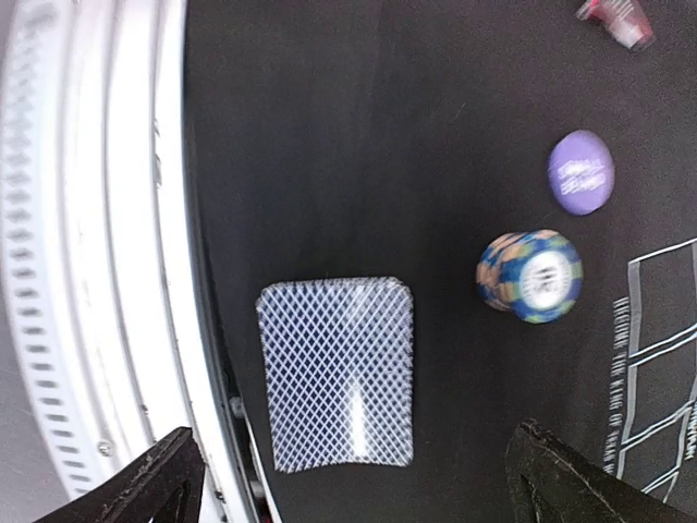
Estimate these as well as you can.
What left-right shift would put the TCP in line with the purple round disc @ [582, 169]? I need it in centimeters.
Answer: right by 13.9cm
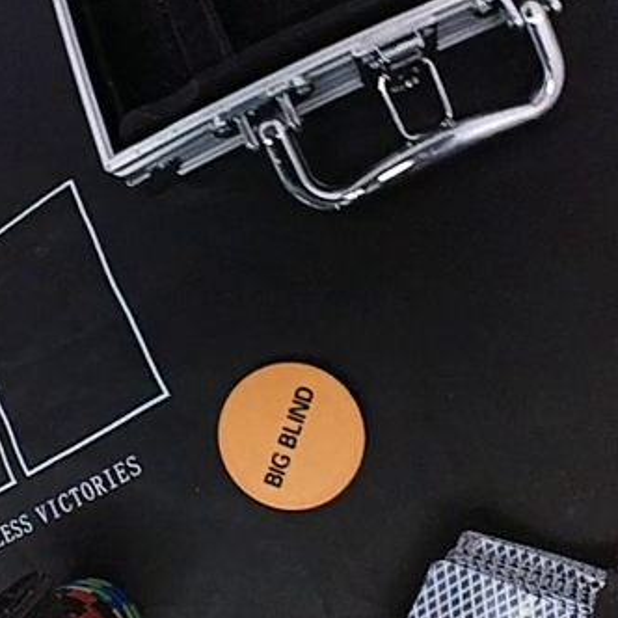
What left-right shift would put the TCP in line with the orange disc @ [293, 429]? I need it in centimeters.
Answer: left by 1.1cm
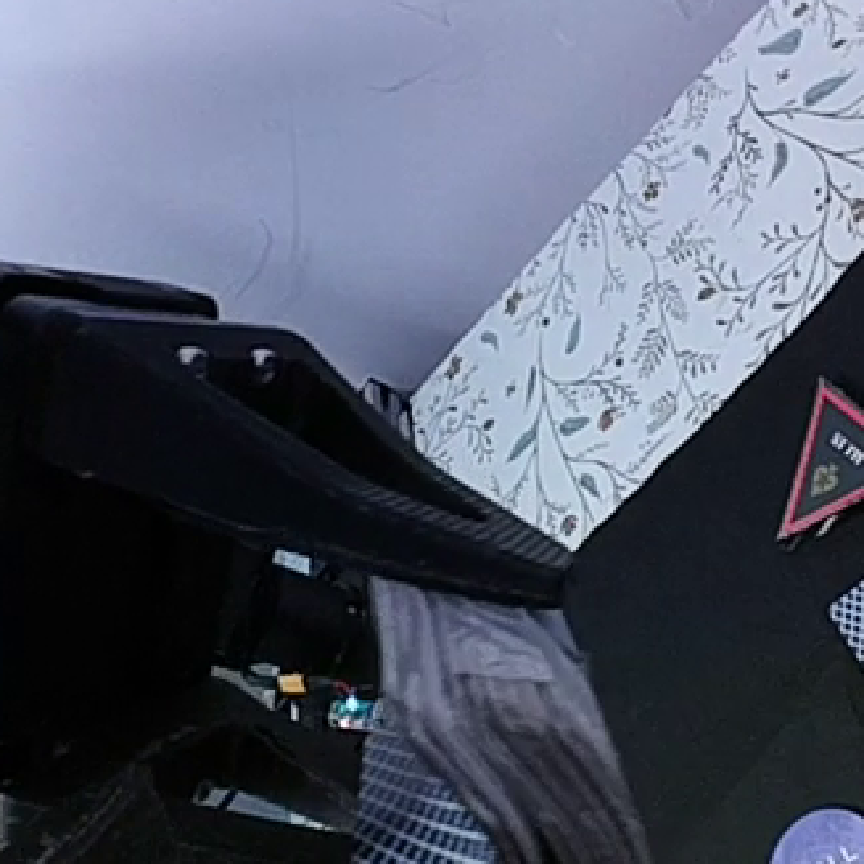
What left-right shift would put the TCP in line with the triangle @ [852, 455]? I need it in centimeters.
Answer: right by 11.4cm
